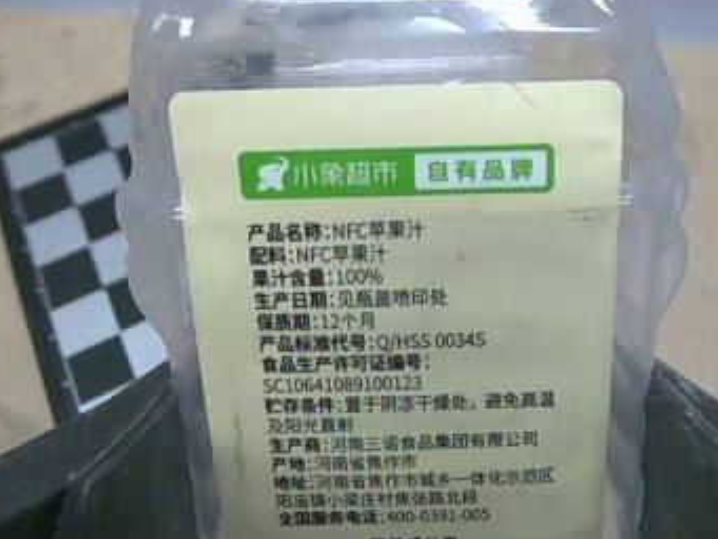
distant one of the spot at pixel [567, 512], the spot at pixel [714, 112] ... The spot at pixel [714, 112].
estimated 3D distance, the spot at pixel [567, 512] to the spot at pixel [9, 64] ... 0.685 metres.
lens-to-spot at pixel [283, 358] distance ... 0.102 metres.
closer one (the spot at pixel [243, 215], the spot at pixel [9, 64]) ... The spot at pixel [243, 215].
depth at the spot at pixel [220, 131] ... 0.094 metres.
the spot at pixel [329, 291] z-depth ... 0.098 metres.
